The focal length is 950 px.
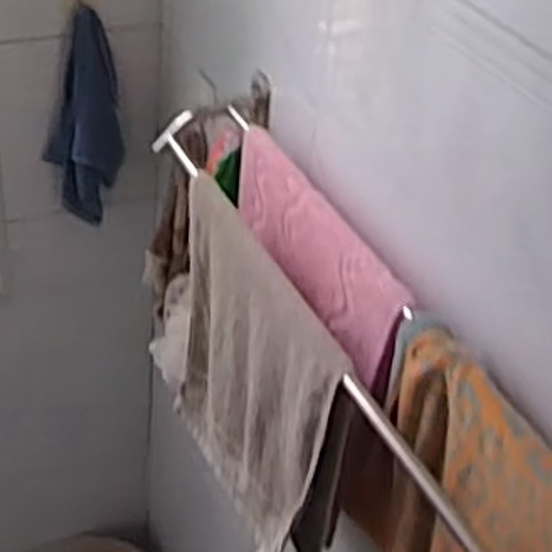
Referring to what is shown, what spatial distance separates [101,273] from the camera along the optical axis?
169.0 centimetres

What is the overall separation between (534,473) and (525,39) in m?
0.324

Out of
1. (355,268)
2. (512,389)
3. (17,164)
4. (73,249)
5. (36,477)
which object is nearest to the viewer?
(512,389)

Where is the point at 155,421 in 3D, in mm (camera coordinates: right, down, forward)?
(-252, 303, 1980)

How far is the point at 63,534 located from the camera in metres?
1.942

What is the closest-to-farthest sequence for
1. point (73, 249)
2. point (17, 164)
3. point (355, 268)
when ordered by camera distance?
point (355, 268) < point (17, 164) < point (73, 249)

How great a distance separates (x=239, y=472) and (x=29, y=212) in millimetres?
648

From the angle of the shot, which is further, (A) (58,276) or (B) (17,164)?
(A) (58,276)

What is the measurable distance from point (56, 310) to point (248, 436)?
2.446ft

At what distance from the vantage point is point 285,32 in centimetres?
107.5

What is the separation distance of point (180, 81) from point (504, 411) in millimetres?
826

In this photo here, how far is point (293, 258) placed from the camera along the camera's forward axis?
3.360 ft

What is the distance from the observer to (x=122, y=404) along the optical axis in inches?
73.61

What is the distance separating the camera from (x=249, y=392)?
1.013 metres

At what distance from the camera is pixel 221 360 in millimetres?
1079

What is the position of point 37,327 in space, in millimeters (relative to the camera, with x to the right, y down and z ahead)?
(-428, 92, 1696)

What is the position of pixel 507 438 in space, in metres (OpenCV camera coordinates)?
(0.177, 0.124, 0.733)

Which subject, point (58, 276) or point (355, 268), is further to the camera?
point (58, 276)

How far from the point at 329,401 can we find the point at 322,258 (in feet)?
0.585

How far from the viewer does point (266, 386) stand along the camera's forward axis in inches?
38.17

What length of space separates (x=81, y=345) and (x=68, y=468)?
11.64 inches

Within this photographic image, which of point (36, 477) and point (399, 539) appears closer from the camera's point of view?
point (399, 539)

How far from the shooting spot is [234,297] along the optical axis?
39.62 inches
